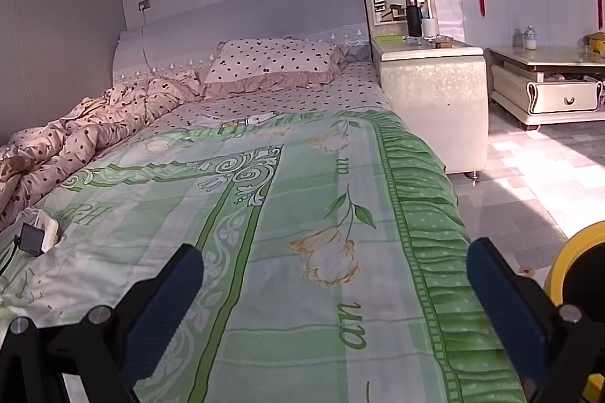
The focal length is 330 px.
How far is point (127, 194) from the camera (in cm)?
67.6
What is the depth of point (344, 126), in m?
0.79
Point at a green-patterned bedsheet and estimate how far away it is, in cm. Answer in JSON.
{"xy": [335, 347], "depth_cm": 26.8}
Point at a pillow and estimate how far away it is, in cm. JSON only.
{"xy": [284, 62], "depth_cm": 172.3}
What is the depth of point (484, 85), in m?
1.29
